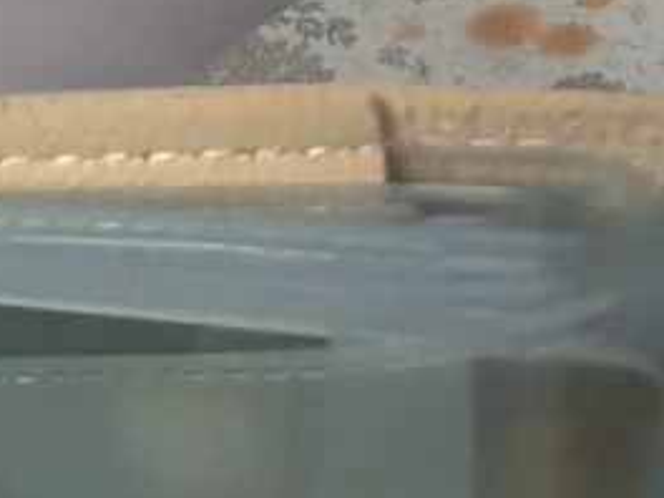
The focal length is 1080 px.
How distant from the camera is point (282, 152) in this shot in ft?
0.20

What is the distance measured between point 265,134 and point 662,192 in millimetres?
22

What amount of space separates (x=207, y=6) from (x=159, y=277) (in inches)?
25.24

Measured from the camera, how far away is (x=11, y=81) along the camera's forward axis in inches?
24.81

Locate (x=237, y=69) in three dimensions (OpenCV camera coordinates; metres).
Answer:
(-0.053, -0.103, 0.643)

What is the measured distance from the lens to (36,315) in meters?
0.07

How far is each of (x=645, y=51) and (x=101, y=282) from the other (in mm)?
538

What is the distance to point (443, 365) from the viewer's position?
67 mm

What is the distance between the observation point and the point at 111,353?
72mm

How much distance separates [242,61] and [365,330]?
0.59 metres

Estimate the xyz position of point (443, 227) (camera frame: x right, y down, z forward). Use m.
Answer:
(0.006, -0.001, 0.061)

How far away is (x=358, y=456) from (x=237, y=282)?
16 mm

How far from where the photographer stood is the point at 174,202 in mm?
63

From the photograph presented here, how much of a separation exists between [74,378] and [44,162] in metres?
0.02

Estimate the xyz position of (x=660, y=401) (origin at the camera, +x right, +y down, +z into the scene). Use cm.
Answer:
(2.1, 1.0, 6.7)

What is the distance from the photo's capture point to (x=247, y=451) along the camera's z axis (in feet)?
0.24

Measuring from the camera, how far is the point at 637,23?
57.9 cm

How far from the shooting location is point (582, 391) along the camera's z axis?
67 mm
